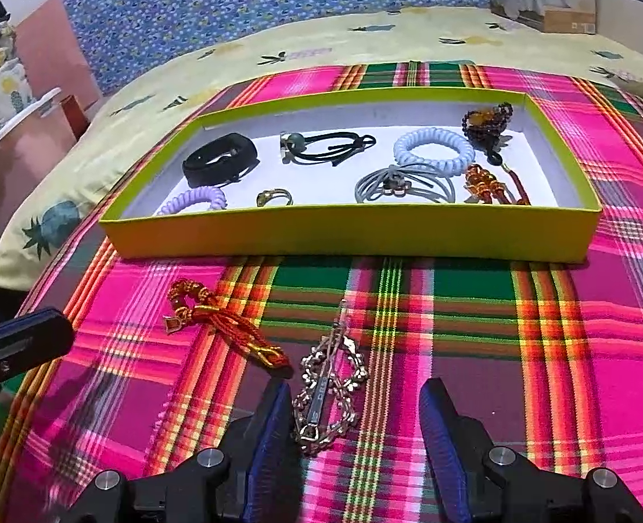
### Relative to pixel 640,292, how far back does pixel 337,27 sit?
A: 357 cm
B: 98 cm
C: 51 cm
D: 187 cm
B

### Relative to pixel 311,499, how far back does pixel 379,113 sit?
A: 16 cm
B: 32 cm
A

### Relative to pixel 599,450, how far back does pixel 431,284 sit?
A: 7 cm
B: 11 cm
A

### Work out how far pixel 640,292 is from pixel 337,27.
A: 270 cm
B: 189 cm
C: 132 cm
C

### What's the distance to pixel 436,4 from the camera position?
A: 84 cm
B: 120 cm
B

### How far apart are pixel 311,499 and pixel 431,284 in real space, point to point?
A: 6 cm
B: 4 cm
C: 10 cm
C

